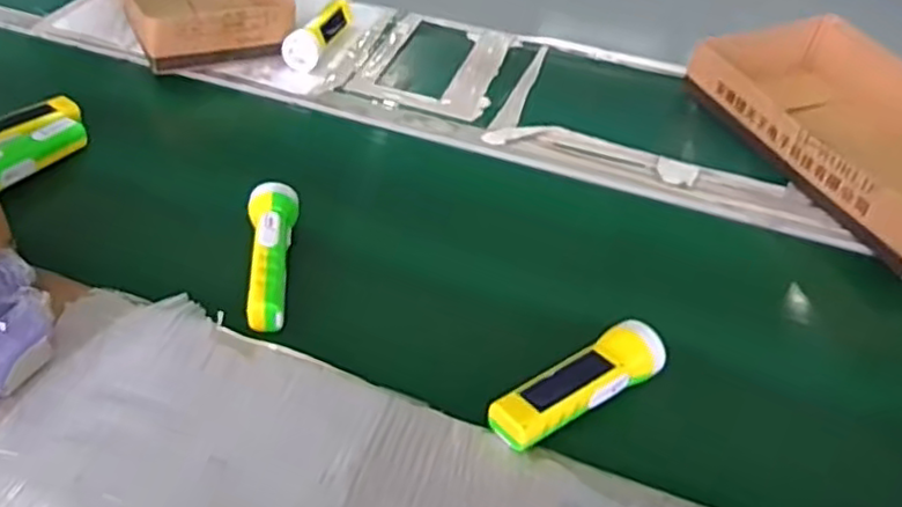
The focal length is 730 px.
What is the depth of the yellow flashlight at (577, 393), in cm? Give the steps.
Edge pixels: (492, 432), (659, 336)
True size ≈ 16.5 cm
Apparent size = sqrt((659 - 492)^2 + (432 - 336)^2) = 193 px
Depth = focal length * true size / apparent size = 730 * 16.5 / 193 = 62.4 cm
